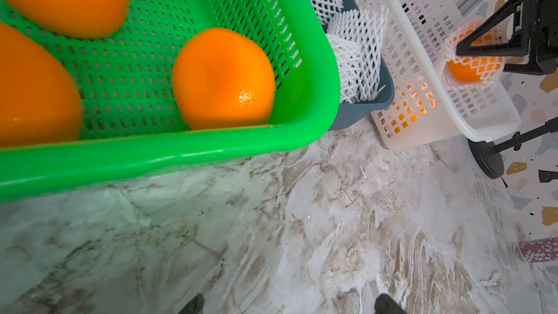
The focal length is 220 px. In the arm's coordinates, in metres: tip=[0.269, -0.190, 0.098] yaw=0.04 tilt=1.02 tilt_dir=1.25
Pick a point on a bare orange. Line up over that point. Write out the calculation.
Bare orange: at (77, 4)
Where the gripper would land: (229, 303)
Offset right in the image ~ -0.125 m
Offset up in the image ~ 0.154 m
Image right, in the arm's axes = (cos(yaw), sin(yaw)) = (cos(0.04), sin(0.04)) = (0.999, 0.040)
Image up, in the arm's axes = (-sin(yaw), cos(yaw)) = (-0.040, 0.999)
Move = offset right * image right + offset up * image up = -0.125 * (0.999, 0.040) + 0.154 * (-0.040, 0.999) = (-0.131, 0.149) m
New position = tip + move = (0.269, -0.190) + (-0.131, 0.149) = (0.138, -0.041) m
Distance to move = sqrt((-0.131)**2 + 0.149**2) = 0.198 m
Lined up already (within 0.02 m)? 0.198 >= 0.02, so no
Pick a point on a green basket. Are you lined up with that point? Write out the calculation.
Green basket: at (120, 81)
Where the gripper would land: (229, 303)
Offset right in the image ~ -0.103 m
Offset up in the image ~ 0.143 m
Image right, in the arm's axes = (cos(yaw), sin(yaw)) = (cos(0.04), sin(0.04)) = (0.999, 0.040)
Image up, in the arm's axes = (-sin(yaw), cos(yaw)) = (-0.040, 0.999)
Move = offset right * image right + offset up * image up = -0.103 * (0.999, 0.040) + 0.143 * (-0.040, 0.999) = (-0.109, 0.139) m
New position = tip + move = (0.269, -0.190) + (-0.109, 0.139) = (0.160, -0.051) m
Distance to move = sqrt((-0.109)**2 + 0.139**2) = 0.177 m
Lined up (within 0.02 m)? 0.177 >= 0.02, so no
